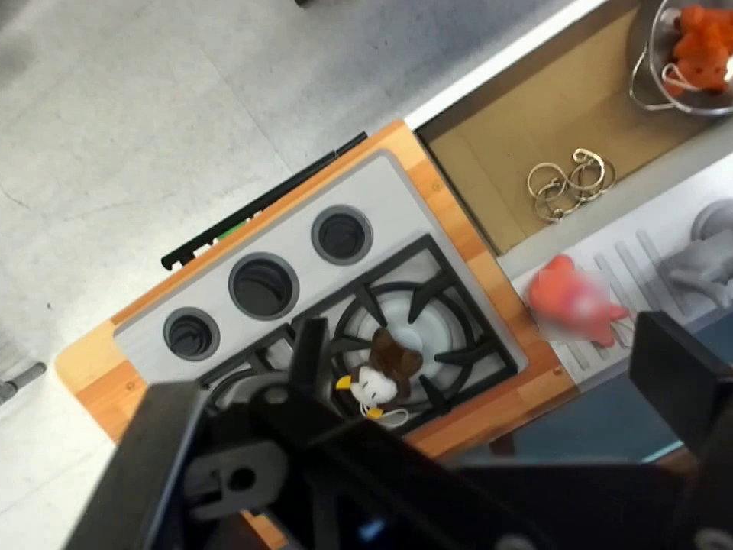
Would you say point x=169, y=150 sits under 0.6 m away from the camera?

no

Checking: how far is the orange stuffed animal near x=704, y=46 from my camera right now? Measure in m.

about 0.433 m

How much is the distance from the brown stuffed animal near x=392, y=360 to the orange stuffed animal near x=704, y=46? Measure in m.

about 0.350 m

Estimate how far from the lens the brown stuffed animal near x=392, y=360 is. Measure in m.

about 0.433 m

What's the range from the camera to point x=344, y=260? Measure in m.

about 0.445 m

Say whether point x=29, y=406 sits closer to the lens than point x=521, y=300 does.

no

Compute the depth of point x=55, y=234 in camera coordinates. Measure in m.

about 1.109 m

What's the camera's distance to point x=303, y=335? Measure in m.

about 0.140 m

